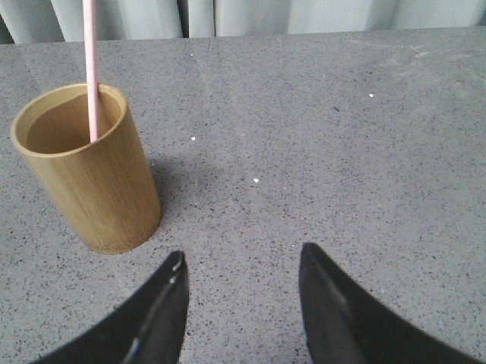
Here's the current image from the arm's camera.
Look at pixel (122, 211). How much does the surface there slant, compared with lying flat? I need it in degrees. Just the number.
88

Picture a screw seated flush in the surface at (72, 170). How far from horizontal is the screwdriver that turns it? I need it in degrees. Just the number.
1

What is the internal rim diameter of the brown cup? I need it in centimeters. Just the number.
7.6

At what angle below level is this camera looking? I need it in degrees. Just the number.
49

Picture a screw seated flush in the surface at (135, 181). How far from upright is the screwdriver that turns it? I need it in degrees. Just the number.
89

